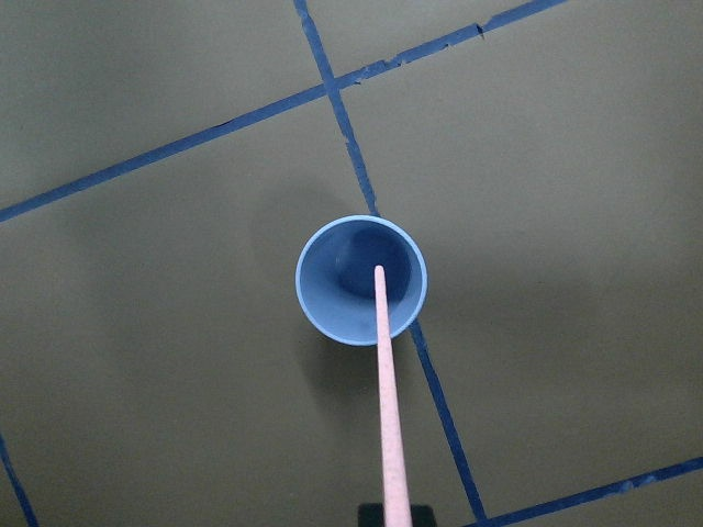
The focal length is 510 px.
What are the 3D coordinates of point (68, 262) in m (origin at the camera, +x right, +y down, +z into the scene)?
(-0.252, 0.001, 0.449)

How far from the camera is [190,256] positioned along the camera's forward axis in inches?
17.31

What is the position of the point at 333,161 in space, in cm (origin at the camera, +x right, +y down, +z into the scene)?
(-1.6, -8.3, 42.2)

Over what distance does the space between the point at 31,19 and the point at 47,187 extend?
143 millimetres

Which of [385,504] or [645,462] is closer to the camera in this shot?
[385,504]

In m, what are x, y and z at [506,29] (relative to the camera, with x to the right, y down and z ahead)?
(0.122, -0.184, 0.400)

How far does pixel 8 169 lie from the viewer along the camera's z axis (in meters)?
0.446

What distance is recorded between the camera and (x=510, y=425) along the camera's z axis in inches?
16.91

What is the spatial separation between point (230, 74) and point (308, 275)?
19.7 centimetres

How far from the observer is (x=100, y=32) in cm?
42.8

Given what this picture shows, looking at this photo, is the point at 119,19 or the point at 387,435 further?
the point at 119,19

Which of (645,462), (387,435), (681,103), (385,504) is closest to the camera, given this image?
(385,504)

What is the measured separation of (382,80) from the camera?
0.412 m

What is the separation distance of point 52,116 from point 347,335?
327 millimetres

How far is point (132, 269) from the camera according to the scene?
0.445 m

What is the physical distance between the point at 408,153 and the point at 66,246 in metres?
0.309

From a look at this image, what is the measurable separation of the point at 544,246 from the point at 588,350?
0.309ft

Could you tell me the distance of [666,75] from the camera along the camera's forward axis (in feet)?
1.290

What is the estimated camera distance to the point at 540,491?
43.2cm

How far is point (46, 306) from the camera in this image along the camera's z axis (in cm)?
45.5

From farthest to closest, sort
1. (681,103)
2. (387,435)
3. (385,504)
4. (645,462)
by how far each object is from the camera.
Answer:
1. (645,462)
2. (681,103)
3. (387,435)
4. (385,504)

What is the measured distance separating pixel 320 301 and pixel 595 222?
0.761 ft
